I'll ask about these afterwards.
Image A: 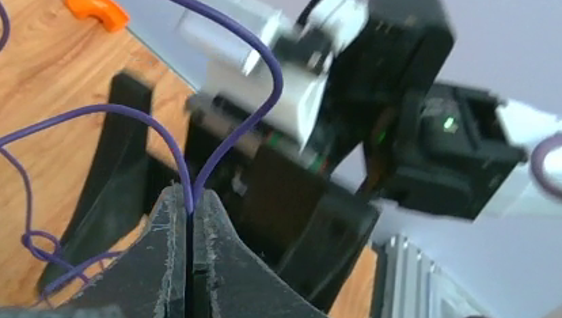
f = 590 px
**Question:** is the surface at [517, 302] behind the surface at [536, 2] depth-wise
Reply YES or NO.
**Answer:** YES.

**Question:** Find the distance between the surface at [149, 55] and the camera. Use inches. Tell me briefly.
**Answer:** The depth of the surface at [149, 55] is 30.6 in.

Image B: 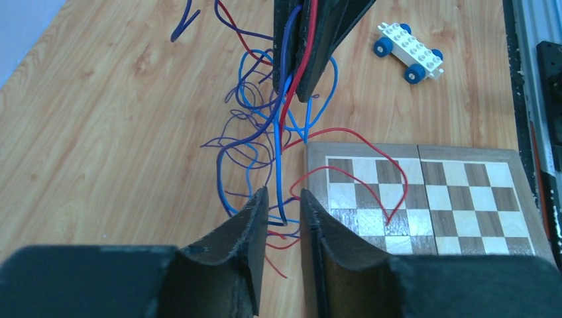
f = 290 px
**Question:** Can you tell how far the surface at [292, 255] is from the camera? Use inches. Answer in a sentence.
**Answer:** The picture puts the surface at [292, 255] at a depth of 12.8 in.

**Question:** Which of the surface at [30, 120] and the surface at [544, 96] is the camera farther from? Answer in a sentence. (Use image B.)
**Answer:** As for the surface at [30, 120] and the surface at [544, 96], the farther away is the surface at [544, 96].

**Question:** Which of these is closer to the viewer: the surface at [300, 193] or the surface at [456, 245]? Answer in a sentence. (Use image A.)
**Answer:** Between the surface at [300, 193] and the surface at [456, 245], the lens is nearest to the surface at [300, 193].

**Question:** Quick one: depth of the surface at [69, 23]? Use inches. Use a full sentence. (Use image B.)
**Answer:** The distance from the camera to the surface at [69, 23] comes out to 16.3 in.

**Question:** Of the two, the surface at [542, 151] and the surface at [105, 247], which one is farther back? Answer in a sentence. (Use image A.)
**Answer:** Measured from the camera, the farther of the surface at [542, 151] and the surface at [105, 247] is the surface at [542, 151].

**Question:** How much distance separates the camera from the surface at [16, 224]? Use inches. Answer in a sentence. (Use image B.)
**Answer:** From the lens, the surface at [16, 224] is about 12.1 in away.

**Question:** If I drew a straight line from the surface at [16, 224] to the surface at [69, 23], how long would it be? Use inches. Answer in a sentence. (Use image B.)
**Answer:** The surface at [16, 224] and the surface at [69, 23] sit about 11.4 in from each other.

